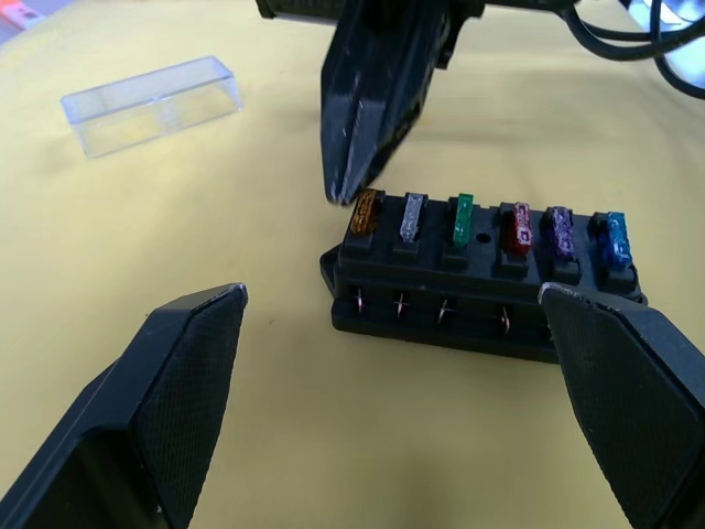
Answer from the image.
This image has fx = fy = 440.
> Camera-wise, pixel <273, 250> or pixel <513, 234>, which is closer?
Pixel <513, 234>.
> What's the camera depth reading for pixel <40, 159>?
235 mm.
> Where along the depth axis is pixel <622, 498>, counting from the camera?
71 mm.
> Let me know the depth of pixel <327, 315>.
158 mm.
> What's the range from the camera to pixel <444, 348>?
148 mm.
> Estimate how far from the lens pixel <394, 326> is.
144 mm.
